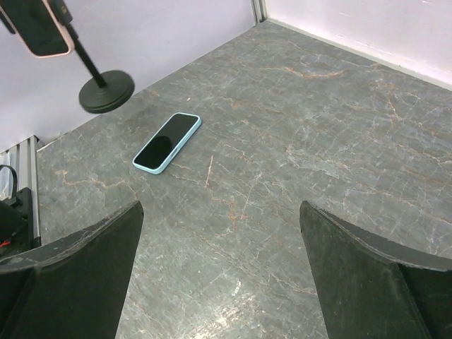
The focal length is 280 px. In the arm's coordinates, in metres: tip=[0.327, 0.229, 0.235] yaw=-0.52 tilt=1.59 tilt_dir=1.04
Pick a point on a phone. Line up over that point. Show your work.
Phone: pixel (160, 150)
Going straight down, the gripper lands at: (270, 314)
Gap right in the image: about -0.172 m
Gap up in the image: about 0.296 m
Image right, in the arm's axes = (cos(yaw), sin(yaw)) = (cos(-0.52), sin(-0.52)) = (0.868, -0.497)
Image up, in the arm's axes = (-sin(yaw), cos(yaw)) = (0.497, 0.868)
Move = gap right * image right + gap up * image up = -0.172 * (0.868, -0.497) + 0.296 * (0.497, 0.868) = (-0.002, 0.342) m
Goal = tip + move = (0.327, 0.229) + (-0.002, 0.342) = (0.325, 0.571) m
Length of the move = sqrt((-0.002)^2 + 0.342^2) = 0.342 m
Lined up already (within 0.02 m)? 0.342 >= 0.02, so no
